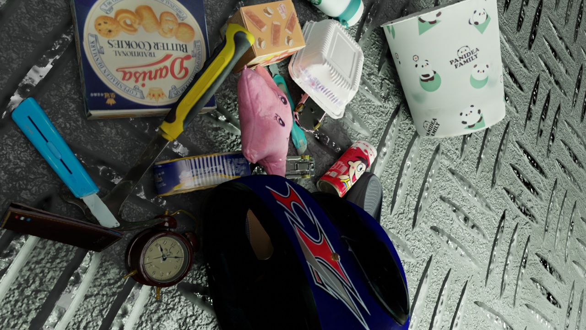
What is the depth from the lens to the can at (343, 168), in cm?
80.3
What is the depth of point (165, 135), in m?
0.54
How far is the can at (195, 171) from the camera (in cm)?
62.2
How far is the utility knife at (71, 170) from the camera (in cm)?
51.4
